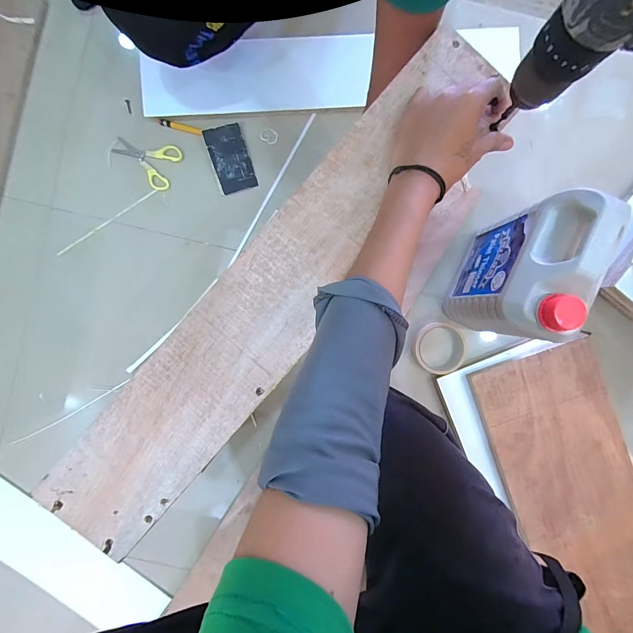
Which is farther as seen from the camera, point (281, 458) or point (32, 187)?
point (32, 187)

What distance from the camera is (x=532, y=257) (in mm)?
402

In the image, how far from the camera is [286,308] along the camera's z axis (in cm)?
34.1

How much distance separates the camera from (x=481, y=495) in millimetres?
314

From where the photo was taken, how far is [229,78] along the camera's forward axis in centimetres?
56.2

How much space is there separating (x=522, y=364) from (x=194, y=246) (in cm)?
61.9

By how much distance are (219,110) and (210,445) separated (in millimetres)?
560

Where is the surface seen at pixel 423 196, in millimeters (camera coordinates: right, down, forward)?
(92, -104, 283)

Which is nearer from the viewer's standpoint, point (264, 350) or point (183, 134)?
point (264, 350)

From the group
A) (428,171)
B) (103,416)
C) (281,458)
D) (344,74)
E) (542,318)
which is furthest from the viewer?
(344,74)

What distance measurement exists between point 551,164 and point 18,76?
38.32 inches

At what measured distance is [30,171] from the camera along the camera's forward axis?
57.9 cm

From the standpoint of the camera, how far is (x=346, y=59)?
0.543m

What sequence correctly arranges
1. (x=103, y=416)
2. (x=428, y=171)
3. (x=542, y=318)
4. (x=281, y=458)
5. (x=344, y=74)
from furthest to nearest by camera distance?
(x=344, y=74) → (x=542, y=318) → (x=103, y=416) → (x=428, y=171) → (x=281, y=458)

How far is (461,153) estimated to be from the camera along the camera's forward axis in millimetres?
296

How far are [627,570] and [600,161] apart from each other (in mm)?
739

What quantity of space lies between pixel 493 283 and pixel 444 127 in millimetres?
247

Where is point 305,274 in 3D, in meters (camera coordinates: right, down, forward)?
(-0.012, -0.044, 0.341)

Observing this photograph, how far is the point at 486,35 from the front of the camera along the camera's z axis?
584 millimetres

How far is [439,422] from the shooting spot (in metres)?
0.349

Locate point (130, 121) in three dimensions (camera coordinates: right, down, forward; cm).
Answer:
(-33.0, -34.6, 57.9)

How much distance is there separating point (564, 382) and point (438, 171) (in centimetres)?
49.8

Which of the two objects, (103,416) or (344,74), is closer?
(103,416)
